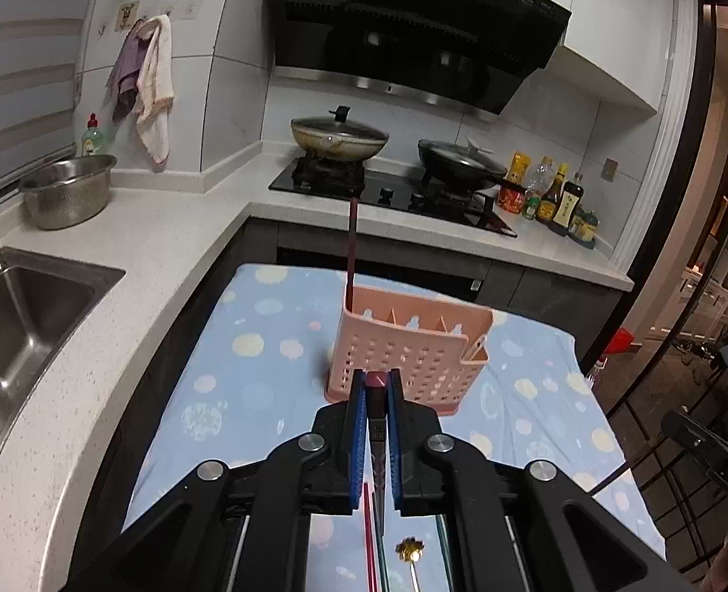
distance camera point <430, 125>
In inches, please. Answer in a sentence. From the lens, point <430, 125> is about 46.8 in away.
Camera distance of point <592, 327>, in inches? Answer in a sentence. Measured from the camera, point <592, 327> is 41.8 in away.
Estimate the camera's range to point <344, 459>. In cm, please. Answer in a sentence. The range from the camera to point <344, 459> is 7.2 cm.
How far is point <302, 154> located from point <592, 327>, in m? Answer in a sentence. The actual distance between point <302, 154> and point <592, 327> is close to 1.346 m.
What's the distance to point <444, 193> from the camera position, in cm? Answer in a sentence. Measured from the camera, point <444, 193> is 106.1 cm away.
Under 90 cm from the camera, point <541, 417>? yep
